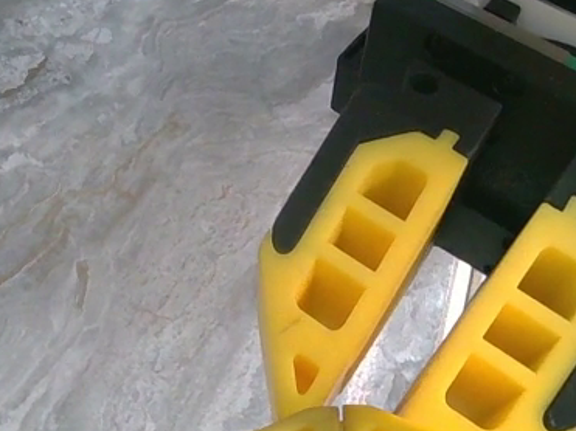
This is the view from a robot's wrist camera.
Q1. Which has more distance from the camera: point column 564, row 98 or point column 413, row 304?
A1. My answer is point column 413, row 304.

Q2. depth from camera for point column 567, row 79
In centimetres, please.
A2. I'd estimate 12.2 cm.

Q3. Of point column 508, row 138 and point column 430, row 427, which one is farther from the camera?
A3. Point column 508, row 138.

